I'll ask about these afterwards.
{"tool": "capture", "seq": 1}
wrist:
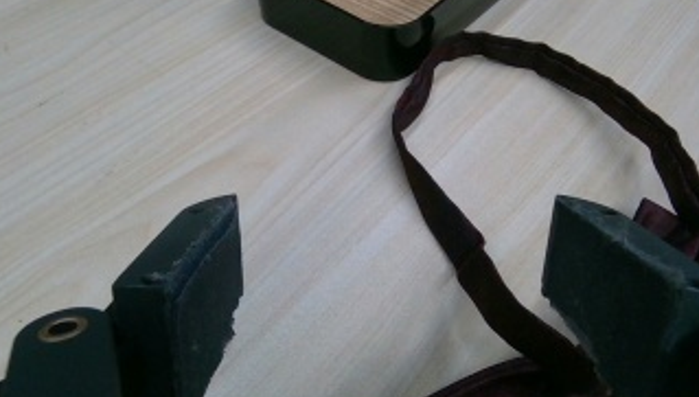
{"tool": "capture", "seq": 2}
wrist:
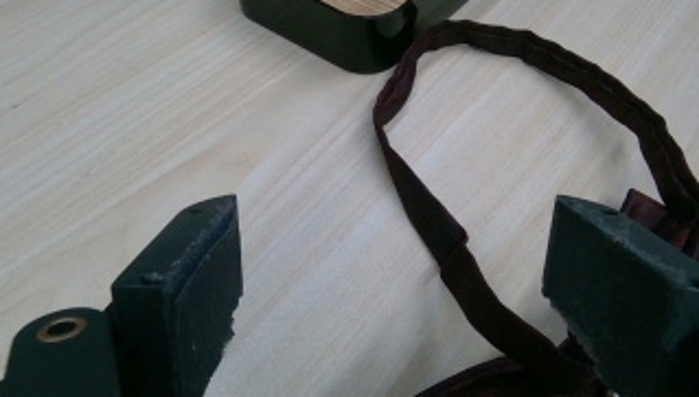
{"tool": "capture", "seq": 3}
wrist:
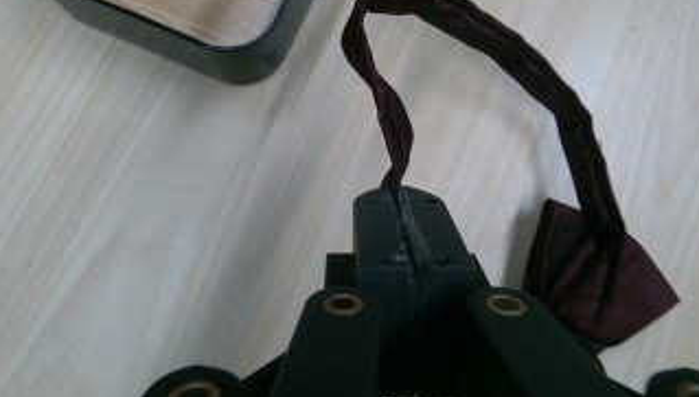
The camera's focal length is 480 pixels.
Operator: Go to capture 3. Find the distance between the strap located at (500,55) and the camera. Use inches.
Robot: 7.4
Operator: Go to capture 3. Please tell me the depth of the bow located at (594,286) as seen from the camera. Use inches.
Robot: 6.3
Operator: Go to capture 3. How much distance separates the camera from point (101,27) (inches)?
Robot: 7.2
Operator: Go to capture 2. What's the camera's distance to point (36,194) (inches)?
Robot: 7.2
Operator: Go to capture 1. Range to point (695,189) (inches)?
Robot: 6.3
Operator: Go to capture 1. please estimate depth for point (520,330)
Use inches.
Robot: 5.5
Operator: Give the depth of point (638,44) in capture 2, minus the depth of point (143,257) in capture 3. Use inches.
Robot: 2.1
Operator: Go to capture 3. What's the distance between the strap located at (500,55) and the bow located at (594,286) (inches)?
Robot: 3.7
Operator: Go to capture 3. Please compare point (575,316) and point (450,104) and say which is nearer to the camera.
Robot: point (575,316)
